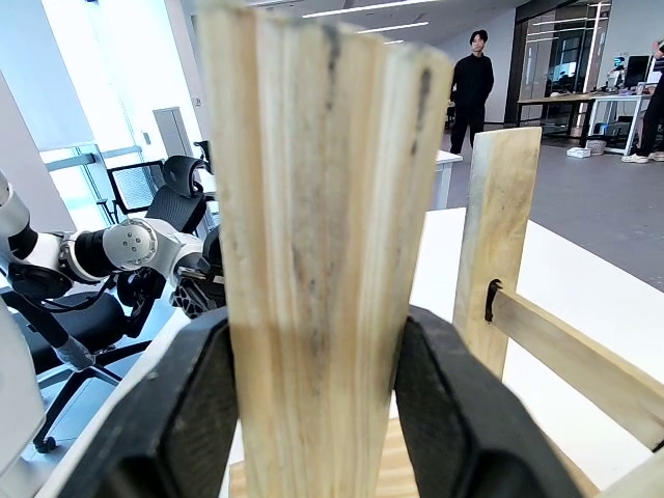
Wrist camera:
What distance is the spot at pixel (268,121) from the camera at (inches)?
2.4 in.

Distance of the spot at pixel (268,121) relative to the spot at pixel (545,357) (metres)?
roughly 0.177 m

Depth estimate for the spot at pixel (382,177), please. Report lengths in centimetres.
6.5 cm, roughly.

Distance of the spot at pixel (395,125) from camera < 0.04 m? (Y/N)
N

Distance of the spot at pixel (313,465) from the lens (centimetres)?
Depth: 8.9 cm.

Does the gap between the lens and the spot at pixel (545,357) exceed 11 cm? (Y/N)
Y

